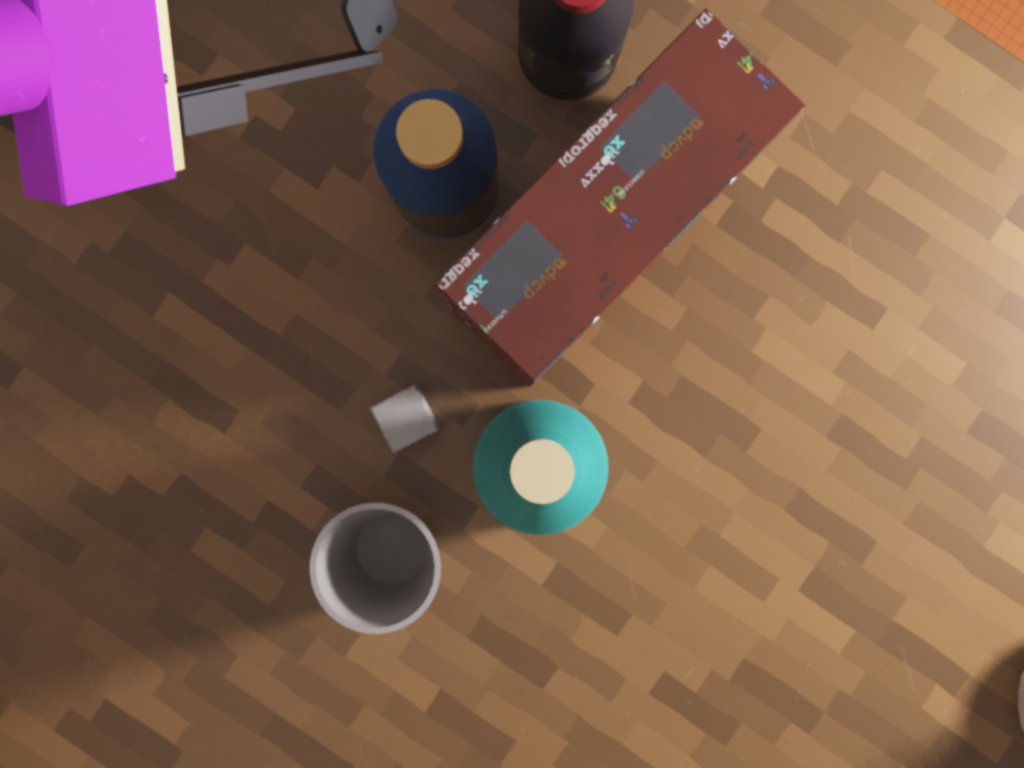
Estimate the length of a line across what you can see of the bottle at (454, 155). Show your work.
Physical size ≈ 5.9 cm
Edge pixels: (386, 189), (494, 136)
Size in the image = √((494 − 386)² + (189 − 136)²) = 120 px
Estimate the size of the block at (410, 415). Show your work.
Physical size ≈ 2.9 cm
Edge pixels: (381, 430), (428, 406)
Size in the image = √((428 − 381)² + (430 − 406)²) = 53 px
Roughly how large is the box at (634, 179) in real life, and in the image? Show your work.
Physical size ≈ 16.9 cm
Edge pixels: (480, 337), (755, 57)
Size in the image = √((755 − 480)² + (337 − 57)²) = 392 px
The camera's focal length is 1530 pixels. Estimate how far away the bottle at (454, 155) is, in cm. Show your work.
Depth = focal length × physical size / size in the image = 1530 × 5.9 / 120 = 75.2 cm
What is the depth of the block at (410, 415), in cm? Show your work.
Depth = focal length × physical size / size in the image = 1530 × 2.9 / 53 = 83.7 cm
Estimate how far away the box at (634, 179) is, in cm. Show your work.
Depth = focal length × physical size / size in the image = 1530 × 16.9 / 392 = 66.0 cm
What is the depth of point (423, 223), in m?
0.815
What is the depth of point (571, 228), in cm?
65.8
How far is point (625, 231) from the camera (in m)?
0.658
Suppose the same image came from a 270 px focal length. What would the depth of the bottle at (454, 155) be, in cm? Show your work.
Depth = focal length × physical size / size in the image = 270 × 5.9 / 120 = 13.3 cm
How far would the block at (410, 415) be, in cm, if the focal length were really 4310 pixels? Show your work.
Depth = focal length × physical size / size in the image = 4310 × 2.9 / 53 = 235.8 cm
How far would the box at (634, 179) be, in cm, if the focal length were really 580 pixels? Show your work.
Depth = focal length × physical size / size in the image = 580 × 16.9 / 392 = 25.0 cm
